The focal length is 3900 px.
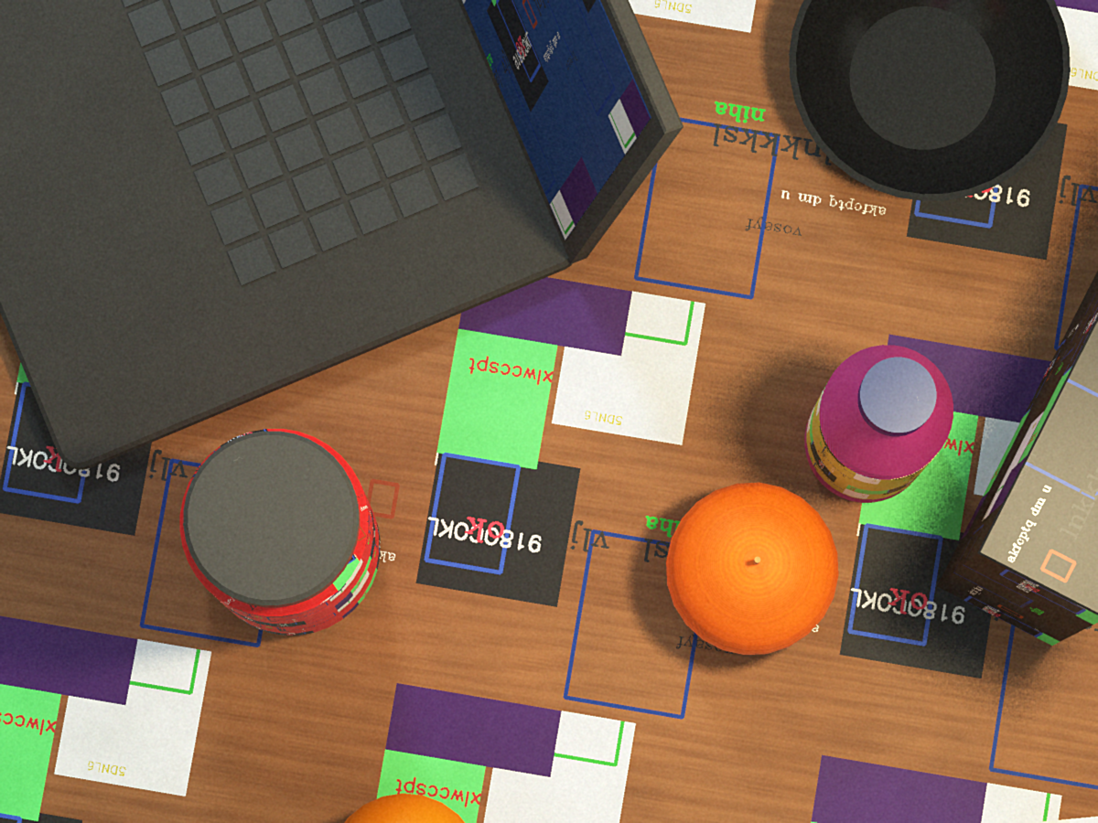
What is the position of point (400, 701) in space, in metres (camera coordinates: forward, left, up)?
(1.673, 0.064, -0.125)

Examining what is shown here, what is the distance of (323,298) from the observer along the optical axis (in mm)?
1683

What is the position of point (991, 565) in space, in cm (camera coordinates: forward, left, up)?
(153.3, -17.4, -6.1)

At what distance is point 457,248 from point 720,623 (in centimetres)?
20.4

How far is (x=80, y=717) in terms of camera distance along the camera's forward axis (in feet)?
5.486

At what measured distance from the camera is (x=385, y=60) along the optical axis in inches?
66.72

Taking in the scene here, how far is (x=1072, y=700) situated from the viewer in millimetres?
1673

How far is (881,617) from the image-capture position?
5.503 ft

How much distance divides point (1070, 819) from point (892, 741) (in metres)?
0.083

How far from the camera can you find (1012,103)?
1695mm

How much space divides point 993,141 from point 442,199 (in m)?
0.240

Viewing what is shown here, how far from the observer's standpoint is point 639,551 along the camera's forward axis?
1681 mm

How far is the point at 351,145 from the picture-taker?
1.690 m

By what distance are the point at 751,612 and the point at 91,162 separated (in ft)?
1.144
